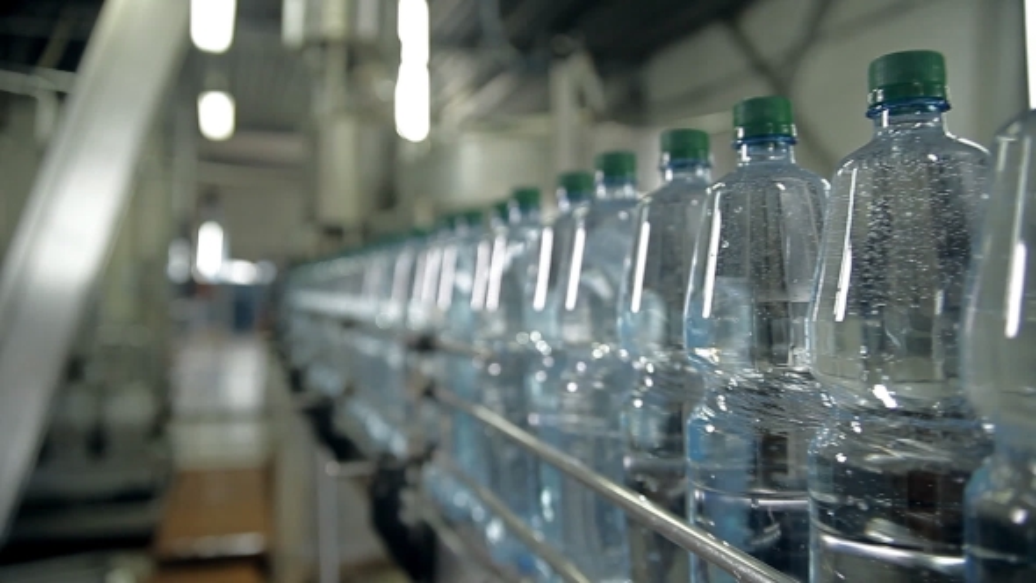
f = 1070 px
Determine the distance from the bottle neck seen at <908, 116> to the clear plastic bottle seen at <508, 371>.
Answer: approximately 49.6cm
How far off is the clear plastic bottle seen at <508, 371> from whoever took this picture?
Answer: approximately 86.1cm
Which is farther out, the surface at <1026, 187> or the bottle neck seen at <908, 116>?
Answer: the bottle neck seen at <908, 116>
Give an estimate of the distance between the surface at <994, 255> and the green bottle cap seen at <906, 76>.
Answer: approximately 8.9cm
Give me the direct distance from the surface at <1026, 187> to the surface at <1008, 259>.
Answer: approximately 2.4cm
